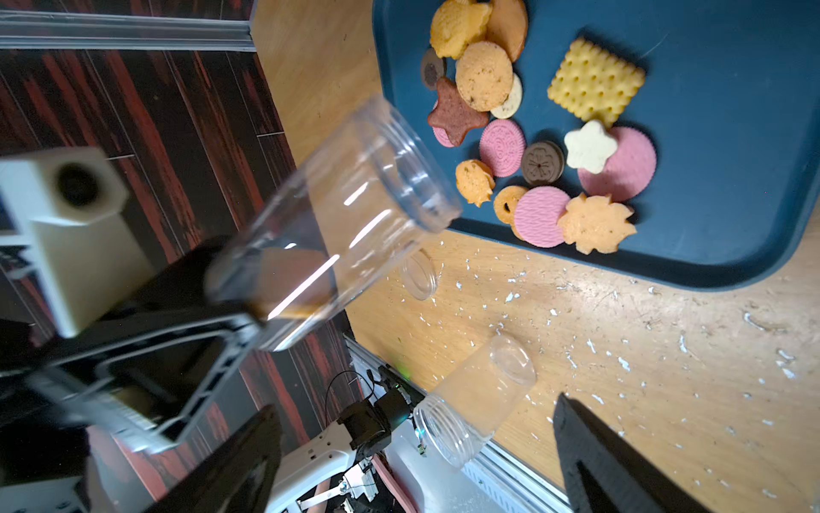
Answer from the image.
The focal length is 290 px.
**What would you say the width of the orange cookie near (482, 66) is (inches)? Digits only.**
1.7

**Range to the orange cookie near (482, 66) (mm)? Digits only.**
212

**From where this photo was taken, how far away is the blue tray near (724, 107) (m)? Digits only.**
0.139

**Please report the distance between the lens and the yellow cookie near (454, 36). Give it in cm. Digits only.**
22.1

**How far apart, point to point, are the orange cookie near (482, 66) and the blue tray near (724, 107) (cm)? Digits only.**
13.9

